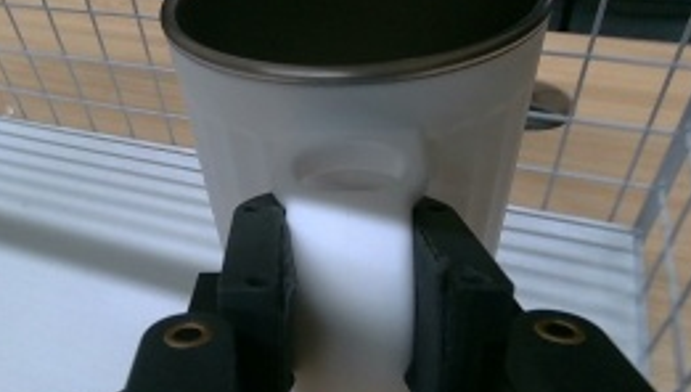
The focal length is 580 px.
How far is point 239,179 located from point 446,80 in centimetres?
3.7

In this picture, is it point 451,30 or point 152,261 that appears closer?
point 451,30

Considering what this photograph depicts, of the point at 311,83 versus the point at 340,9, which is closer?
the point at 311,83

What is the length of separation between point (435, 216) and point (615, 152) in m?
0.237

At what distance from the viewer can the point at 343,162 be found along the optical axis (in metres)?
0.087

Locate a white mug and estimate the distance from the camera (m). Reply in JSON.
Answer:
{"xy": [356, 106], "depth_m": 0.082}

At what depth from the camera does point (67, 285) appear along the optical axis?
0.223m

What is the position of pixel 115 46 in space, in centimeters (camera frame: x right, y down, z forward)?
(-16.4, -10.6, 39.5)

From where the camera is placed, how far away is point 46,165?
27.7 centimetres

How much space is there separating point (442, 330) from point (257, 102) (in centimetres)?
4.1

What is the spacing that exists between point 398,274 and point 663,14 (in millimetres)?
2090

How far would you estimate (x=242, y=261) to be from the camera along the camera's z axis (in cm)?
7.3

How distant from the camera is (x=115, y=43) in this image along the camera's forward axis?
39.7cm

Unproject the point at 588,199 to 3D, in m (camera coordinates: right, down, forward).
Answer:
(0.108, 0.002, 0.268)

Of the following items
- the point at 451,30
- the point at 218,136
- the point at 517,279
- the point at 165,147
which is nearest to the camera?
the point at 218,136

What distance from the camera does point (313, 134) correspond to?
0.278ft

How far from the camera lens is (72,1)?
454 mm

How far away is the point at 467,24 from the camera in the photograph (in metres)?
0.149
